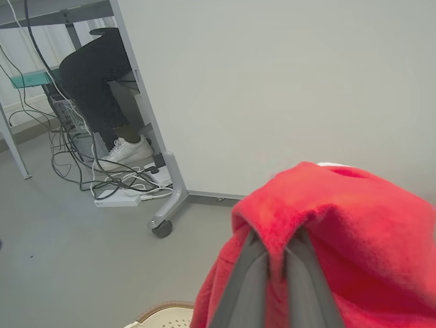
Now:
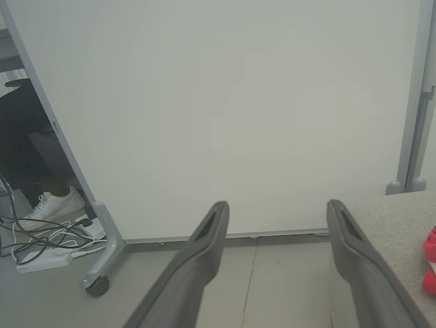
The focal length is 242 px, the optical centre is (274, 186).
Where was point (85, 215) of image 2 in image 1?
[153, 163]
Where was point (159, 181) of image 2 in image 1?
[225, 139]
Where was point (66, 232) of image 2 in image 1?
[136, 176]
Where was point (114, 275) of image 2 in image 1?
[177, 220]
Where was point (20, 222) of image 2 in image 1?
[99, 162]
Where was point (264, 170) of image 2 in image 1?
[333, 139]
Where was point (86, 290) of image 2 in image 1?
[153, 230]
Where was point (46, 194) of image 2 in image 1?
[120, 140]
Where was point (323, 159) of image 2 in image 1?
[401, 134]
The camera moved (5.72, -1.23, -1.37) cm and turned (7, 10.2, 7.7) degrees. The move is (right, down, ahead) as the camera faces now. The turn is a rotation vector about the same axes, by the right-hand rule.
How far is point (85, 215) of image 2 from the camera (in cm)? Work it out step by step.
Same point in image 1: (153, 163)
Lens distortion: small
Corrected for the turn = (153, 163) rotated by (-7, -10.2, -7.7) degrees = (93, 213)
Parallax in x = 93 − 85 = 8 px, too small to triangulate
Estimated depth ≈ 114.3 cm
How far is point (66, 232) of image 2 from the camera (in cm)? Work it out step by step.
Same point in image 1: (136, 176)
Lens distortion: too large to triangulate
Estimated depth ≈ 106.0 cm
